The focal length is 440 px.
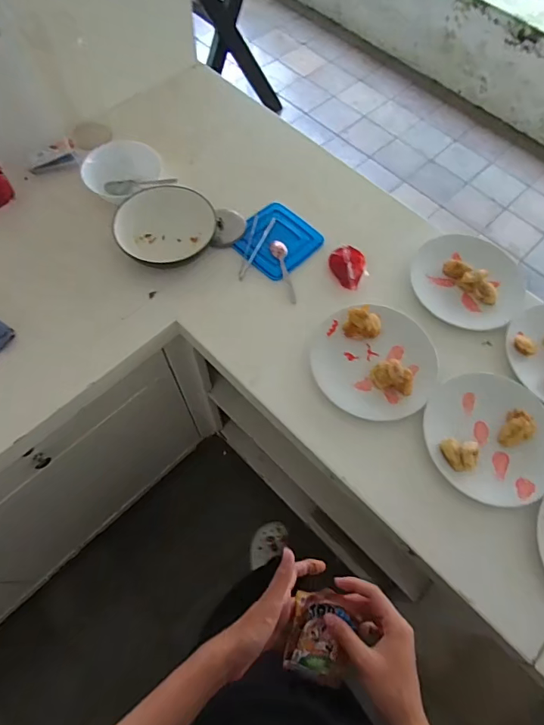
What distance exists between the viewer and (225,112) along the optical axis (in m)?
0.980

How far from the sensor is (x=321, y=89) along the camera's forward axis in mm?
2132

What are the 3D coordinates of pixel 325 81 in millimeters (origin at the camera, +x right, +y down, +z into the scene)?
(265, -1381, 2169)

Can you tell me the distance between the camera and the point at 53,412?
676 mm

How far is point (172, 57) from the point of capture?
0.985 metres

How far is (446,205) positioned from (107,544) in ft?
6.083

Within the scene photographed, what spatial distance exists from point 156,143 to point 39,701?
4.854ft

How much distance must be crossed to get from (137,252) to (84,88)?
1.247 ft

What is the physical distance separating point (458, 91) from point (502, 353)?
2.048 metres

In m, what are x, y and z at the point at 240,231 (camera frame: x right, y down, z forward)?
(-0.057, -0.244, 0.823)

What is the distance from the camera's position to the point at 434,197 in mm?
1947

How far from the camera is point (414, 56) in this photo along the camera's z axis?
2215 millimetres

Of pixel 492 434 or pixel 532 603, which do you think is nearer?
pixel 532 603

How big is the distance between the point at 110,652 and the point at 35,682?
19.7 centimetres

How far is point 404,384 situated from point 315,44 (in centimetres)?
238.4

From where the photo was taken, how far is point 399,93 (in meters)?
2.181

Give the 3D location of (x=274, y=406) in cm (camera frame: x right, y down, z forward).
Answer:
(0.4, 7.1, 70.5)

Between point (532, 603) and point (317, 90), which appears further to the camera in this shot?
point (317, 90)

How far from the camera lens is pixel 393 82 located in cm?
222.4

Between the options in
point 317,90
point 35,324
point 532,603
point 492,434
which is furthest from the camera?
point 317,90

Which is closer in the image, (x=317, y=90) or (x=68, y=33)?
(x=68, y=33)

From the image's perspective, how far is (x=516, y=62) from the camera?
6.305 ft

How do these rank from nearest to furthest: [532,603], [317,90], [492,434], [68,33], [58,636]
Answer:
1. [532,603]
2. [492,434]
3. [68,33]
4. [58,636]
5. [317,90]
